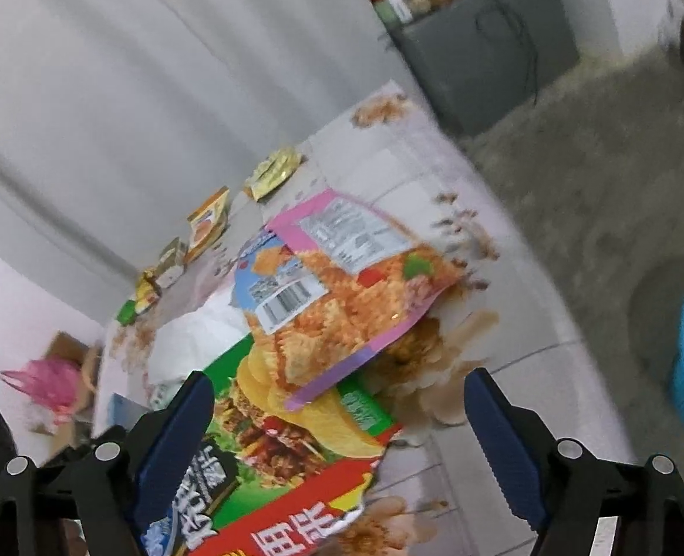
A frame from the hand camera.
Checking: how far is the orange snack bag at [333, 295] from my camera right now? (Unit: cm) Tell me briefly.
I'd estimate 24 cm.
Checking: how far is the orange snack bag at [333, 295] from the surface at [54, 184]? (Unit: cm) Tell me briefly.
It comes to 122 cm.
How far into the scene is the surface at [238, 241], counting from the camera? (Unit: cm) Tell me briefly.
About 47 cm.
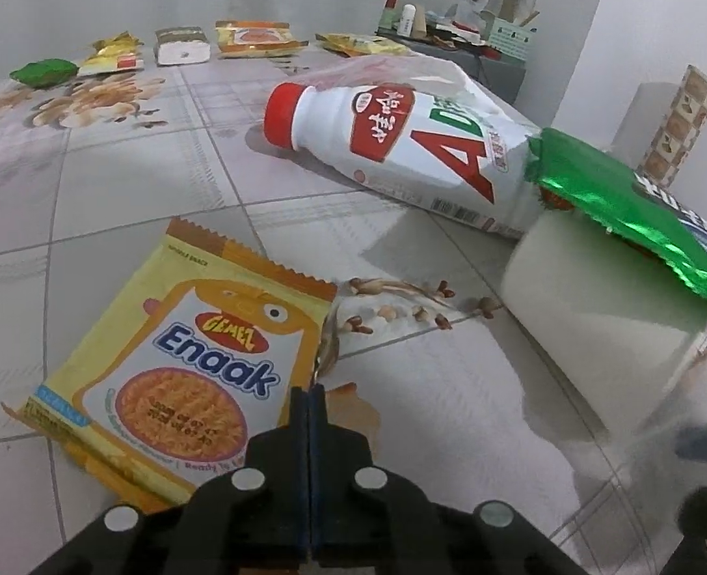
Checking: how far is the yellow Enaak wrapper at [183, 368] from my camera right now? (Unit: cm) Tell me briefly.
I'd estimate 12 cm.
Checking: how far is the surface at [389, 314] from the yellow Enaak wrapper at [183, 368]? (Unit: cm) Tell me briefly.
It comes to 9 cm.
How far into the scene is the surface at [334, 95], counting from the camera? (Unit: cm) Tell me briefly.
About 20 cm.
